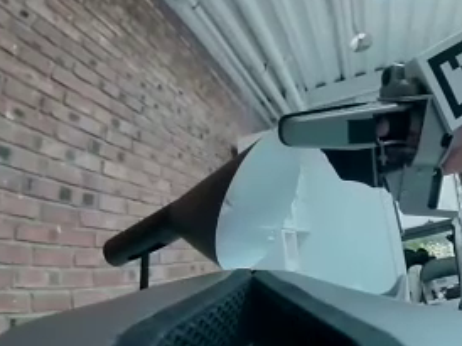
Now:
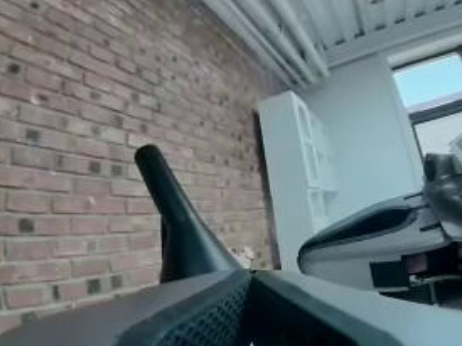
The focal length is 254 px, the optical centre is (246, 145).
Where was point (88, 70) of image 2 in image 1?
[70, 89]
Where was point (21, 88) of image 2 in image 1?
out of view
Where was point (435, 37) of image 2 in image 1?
hidden
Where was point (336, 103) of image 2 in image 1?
hidden
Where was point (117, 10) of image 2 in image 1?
[107, 31]
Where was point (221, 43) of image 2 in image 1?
[207, 76]
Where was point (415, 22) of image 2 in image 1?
hidden
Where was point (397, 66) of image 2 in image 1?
hidden
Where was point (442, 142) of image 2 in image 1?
hidden
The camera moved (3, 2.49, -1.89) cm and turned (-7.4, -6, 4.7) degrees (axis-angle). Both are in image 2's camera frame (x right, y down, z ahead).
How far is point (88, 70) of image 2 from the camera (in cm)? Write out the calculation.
In image 1: (70, 89)
Lens distortion: too large to triangulate
Depth by eye ≈ 76.2 cm
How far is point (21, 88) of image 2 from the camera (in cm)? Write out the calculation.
In image 1: out of view, so can't triangulate
Depth by eye ≈ 55.5 cm
